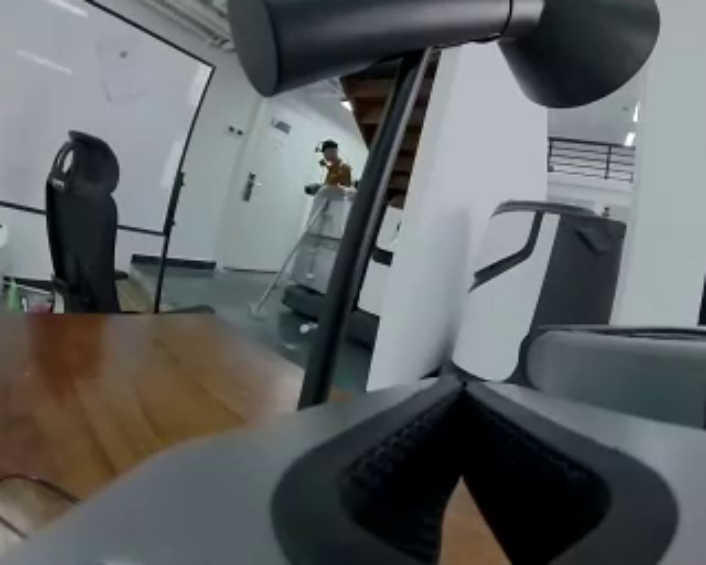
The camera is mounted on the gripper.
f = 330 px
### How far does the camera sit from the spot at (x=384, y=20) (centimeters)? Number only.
10.0

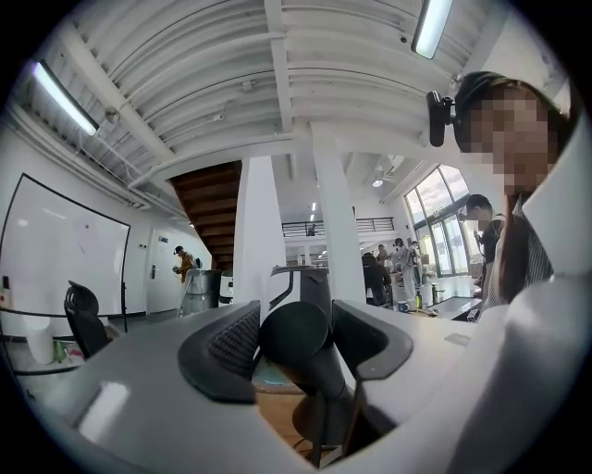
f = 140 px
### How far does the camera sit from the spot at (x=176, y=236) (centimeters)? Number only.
324.4

